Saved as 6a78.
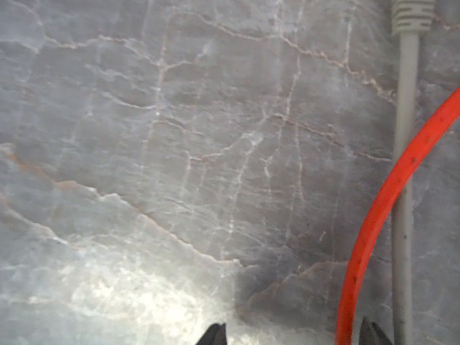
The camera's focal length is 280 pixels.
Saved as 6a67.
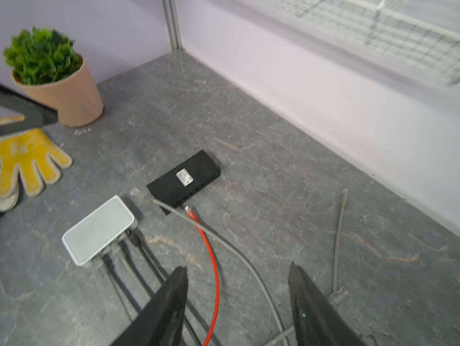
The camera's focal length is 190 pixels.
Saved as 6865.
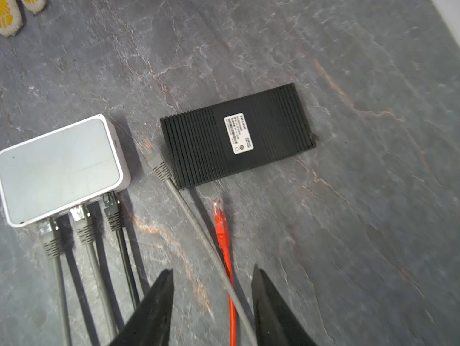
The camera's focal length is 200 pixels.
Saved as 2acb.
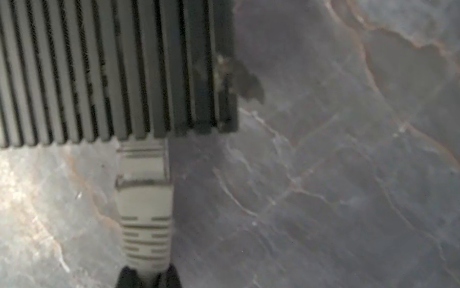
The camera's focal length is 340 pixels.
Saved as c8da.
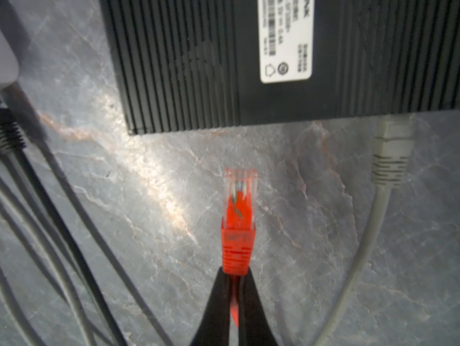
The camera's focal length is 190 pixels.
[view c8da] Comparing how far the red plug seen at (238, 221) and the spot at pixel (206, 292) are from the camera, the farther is the spot at pixel (206, 292).
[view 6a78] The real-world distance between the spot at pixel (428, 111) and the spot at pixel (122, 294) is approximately 5.1 inches.
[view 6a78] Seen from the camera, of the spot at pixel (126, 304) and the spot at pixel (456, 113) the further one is the spot at pixel (126, 304).
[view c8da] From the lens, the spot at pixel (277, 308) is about 5.8 inches away.
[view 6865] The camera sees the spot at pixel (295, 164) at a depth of 9.0 inches.
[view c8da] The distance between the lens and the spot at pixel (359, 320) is 5.7 inches.
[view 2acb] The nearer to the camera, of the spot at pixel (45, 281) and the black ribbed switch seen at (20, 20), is the black ribbed switch seen at (20, 20).
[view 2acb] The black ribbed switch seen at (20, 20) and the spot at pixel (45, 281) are 3.2 inches apart.
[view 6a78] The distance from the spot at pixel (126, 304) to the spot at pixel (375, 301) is 3.7 inches.
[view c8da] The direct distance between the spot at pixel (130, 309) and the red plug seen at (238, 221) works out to 5.9 inches.
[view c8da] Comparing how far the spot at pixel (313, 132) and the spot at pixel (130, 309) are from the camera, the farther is the spot at pixel (130, 309).
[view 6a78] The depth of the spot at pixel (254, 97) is 3.9 inches.
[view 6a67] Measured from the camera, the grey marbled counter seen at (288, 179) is 17.4 inches away.
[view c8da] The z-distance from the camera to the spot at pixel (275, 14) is 2.7 inches.
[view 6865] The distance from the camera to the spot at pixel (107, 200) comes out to 7.0 inches.
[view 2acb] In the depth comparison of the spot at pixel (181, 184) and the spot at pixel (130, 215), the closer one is the spot at pixel (130, 215).
